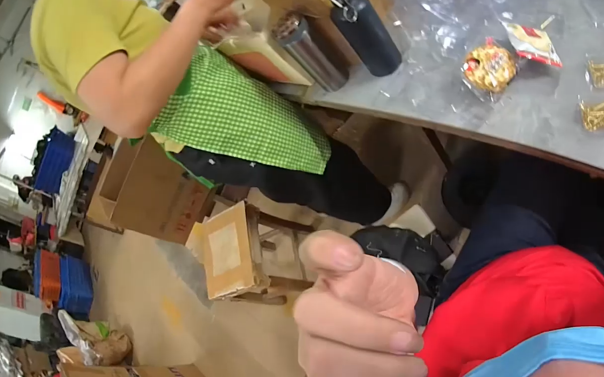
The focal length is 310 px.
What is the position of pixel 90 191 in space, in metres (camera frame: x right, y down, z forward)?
(-2.033, 0.044, 2.404)

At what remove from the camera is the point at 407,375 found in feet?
0.344

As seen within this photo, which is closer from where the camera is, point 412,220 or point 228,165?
point 228,165

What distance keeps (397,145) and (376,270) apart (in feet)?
4.004

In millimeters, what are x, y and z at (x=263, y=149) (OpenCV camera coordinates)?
(-82, -82, 647)

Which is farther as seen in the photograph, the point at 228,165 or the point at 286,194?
the point at 286,194

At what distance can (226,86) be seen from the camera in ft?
1.895

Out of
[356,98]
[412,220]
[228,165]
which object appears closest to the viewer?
[356,98]

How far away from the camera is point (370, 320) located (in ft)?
0.352

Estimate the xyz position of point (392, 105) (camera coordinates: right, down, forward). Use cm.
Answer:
(15.6, -14.5, 50.6)

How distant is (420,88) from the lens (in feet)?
1.578

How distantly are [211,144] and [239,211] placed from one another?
0.541m

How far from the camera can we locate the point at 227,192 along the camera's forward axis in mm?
1879

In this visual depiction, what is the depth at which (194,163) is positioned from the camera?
2.095ft

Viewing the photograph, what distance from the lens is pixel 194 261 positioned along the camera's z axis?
1817 millimetres

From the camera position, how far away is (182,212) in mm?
1400

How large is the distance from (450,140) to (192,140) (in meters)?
0.983

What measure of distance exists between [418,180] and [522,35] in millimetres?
887

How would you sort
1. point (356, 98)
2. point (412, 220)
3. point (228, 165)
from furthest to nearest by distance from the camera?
point (412, 220)
point (228, 165)
point (356, 98)

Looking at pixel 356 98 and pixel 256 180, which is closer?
pixel 356 98

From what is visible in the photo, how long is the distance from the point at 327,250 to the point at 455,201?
1057 millimetres

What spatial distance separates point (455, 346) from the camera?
20.3 cm

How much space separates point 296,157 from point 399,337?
61.5 cm
